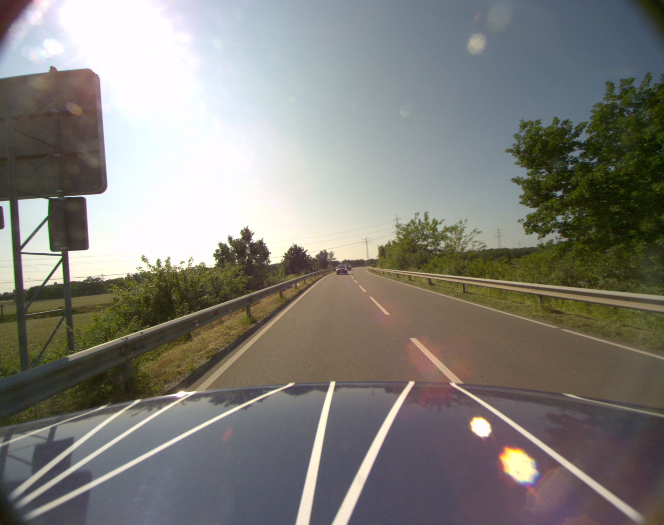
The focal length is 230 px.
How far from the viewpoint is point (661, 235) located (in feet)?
23.9

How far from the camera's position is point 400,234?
30204 millimetres

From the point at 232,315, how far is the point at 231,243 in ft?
59.7

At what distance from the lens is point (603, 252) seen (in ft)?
27.3

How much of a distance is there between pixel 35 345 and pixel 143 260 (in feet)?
80.6

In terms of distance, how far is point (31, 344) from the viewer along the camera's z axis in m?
22.2

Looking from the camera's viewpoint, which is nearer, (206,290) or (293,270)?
(206,290)

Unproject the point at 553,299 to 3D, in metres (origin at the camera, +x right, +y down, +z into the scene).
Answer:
(5.67, 0.87, 5.99)

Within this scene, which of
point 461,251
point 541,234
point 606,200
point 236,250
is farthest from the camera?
point 236,250

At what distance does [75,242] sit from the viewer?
128 inches

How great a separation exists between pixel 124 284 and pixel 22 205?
7.42 m

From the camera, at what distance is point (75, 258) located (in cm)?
323

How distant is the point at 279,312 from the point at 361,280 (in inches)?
575

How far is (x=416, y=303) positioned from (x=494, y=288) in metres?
2.72

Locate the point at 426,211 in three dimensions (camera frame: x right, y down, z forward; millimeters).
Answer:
(10600, -6109, 26491)

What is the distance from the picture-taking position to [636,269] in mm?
7148

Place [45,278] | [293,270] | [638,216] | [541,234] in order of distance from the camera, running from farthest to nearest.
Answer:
[293,270]
[541,234]
[638,216]
[45,278]

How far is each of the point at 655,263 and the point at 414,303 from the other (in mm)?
6714

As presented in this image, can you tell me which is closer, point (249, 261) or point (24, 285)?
point (24, 285)

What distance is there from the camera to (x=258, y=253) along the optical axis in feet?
73.3

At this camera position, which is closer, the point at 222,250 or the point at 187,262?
the point at 187,262

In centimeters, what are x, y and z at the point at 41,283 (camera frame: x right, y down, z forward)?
(-373, 24, 298)

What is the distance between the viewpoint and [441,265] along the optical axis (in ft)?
64.0
